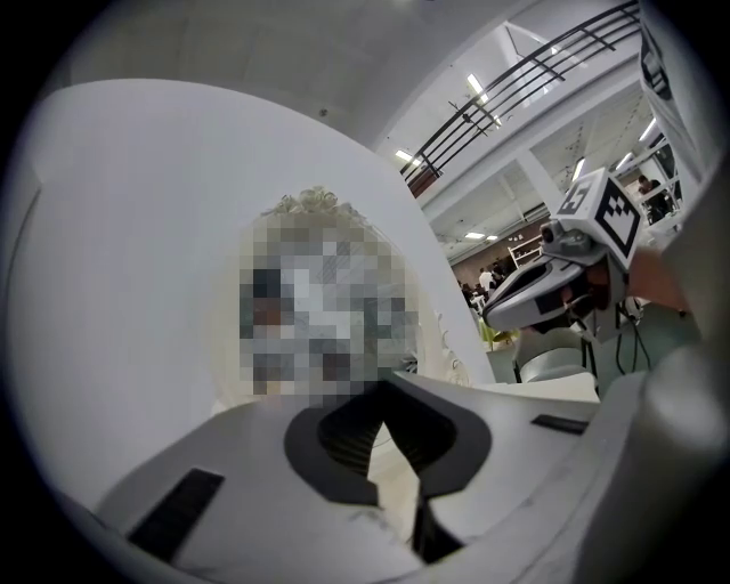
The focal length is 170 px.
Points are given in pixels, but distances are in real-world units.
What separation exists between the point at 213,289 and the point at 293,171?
0.40 meters

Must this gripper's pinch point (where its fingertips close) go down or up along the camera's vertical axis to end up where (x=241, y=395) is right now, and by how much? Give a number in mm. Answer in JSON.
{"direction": "down", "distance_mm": 115}

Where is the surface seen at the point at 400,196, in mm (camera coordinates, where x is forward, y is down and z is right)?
(790, -452, 134)

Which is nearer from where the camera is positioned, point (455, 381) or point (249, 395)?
point (249, 395)

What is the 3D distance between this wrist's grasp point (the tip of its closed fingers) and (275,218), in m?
0.37

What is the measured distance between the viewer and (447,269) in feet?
2.61

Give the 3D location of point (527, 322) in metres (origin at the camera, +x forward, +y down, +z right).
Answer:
(0.132, 0.033, 0.148)

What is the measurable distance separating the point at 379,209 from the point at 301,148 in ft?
1.20

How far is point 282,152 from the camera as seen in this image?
0.43m

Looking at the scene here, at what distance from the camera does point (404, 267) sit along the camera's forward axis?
0.54 m

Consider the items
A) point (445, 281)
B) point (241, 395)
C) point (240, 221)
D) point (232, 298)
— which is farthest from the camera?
point (445, 281)

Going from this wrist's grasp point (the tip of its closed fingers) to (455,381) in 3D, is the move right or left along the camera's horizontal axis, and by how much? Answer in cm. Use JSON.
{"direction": "right", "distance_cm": 24.9}

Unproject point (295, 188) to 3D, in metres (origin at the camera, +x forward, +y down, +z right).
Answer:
(0.408, -0.270, -0.212)

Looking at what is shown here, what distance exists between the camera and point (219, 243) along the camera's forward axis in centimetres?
26.0

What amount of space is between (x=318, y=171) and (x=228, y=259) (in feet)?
1.36

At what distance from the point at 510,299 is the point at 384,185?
0.77 m

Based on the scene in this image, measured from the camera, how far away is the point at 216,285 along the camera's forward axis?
0.24 metres

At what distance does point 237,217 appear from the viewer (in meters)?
0.29

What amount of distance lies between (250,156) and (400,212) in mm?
588

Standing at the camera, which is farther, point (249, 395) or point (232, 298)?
point (232, 298)

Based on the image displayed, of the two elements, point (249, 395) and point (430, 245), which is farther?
point (430, 245)

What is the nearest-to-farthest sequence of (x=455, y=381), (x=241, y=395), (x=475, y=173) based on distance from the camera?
(x=241, y=395)
(x=455, y=381)
(x=475, y=173)

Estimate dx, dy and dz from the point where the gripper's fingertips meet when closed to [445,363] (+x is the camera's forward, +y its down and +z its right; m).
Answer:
(0.373, 0.180, 0.212)

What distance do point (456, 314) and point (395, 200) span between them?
574mm

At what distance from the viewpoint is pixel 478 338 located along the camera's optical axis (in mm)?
757

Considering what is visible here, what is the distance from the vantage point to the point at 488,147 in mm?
1506

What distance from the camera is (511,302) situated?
14.0cm
